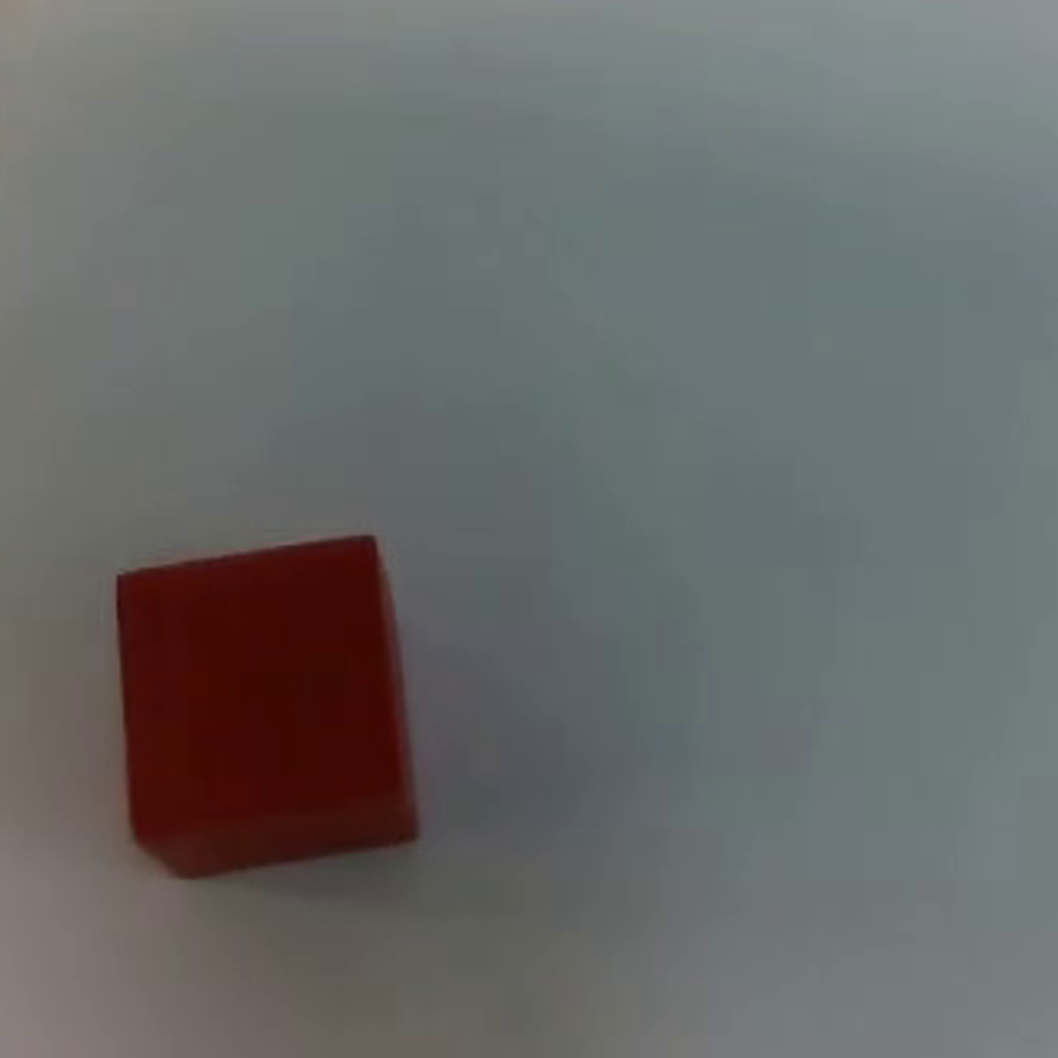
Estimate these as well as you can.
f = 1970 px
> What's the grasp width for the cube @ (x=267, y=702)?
5.0 cm wide.
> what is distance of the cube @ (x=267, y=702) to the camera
Close to 35.7 cm.
